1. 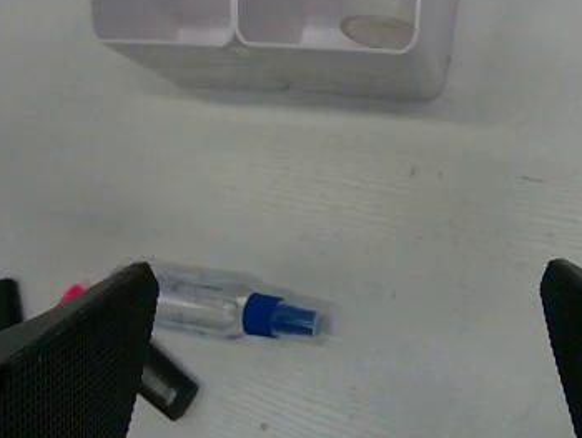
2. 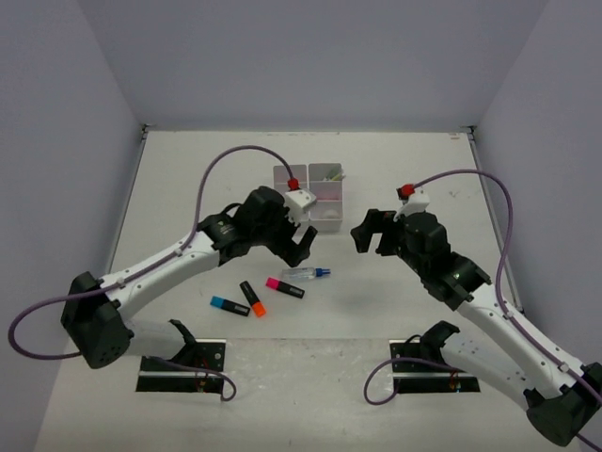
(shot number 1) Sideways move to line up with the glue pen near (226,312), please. Left by 6.8 cm.
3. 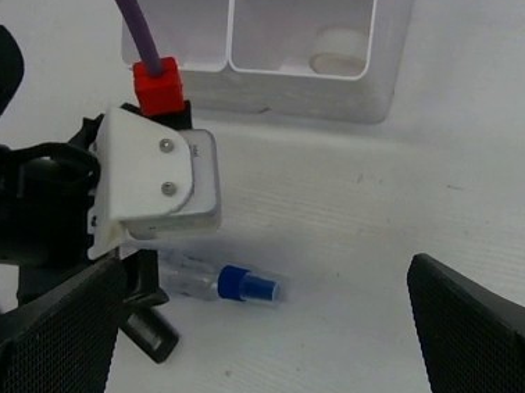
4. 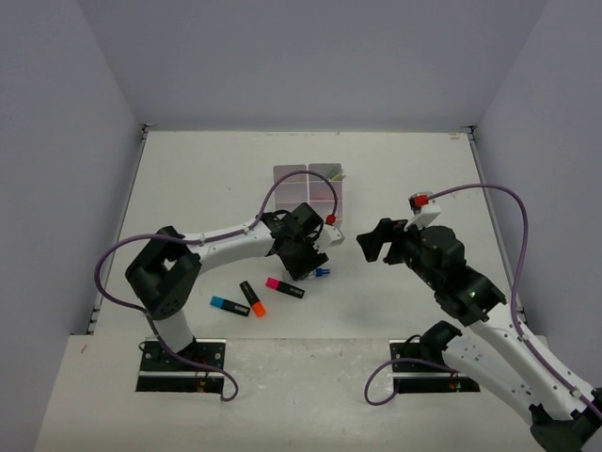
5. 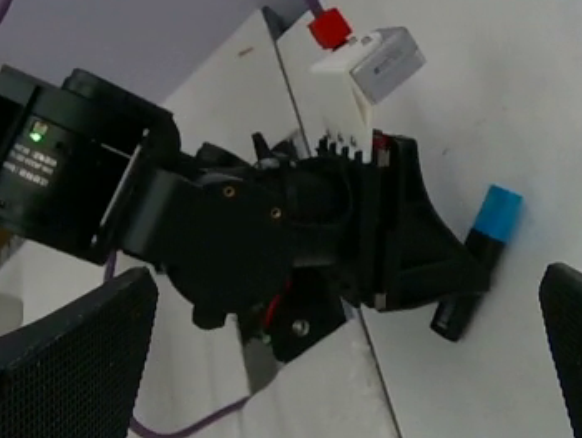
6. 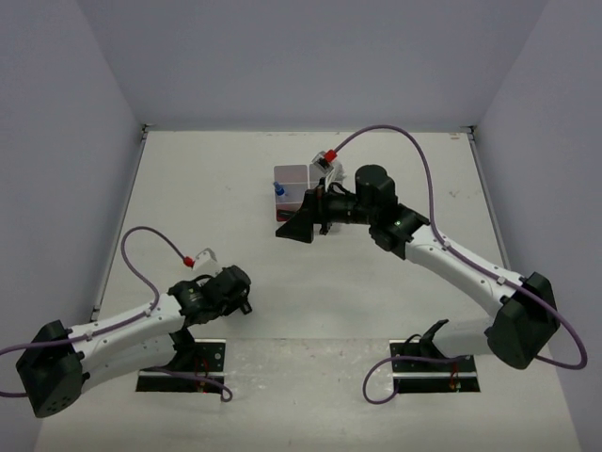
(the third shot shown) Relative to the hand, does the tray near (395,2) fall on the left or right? Right.
